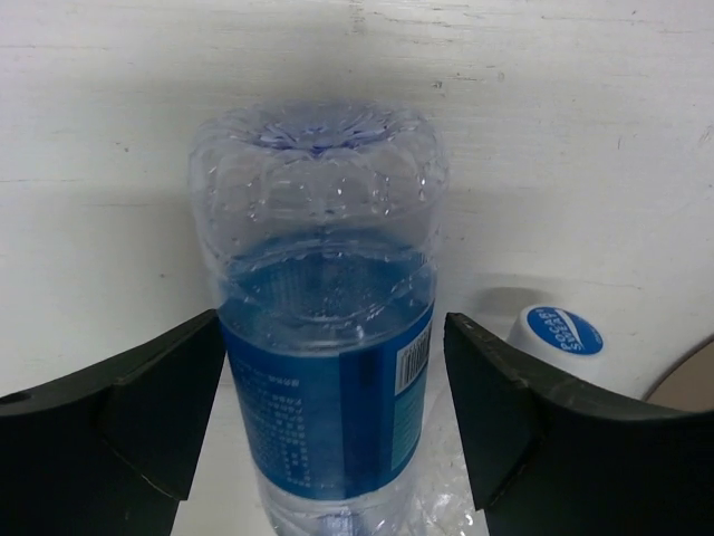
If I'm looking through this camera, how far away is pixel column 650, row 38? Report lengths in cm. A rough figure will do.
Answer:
12 cm
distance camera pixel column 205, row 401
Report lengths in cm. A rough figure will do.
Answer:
13 cm
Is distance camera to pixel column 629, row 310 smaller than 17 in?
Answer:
yes
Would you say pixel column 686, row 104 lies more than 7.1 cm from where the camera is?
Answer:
yes
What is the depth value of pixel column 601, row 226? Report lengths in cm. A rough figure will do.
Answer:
15 cm
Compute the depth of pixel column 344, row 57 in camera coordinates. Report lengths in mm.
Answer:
123 mm
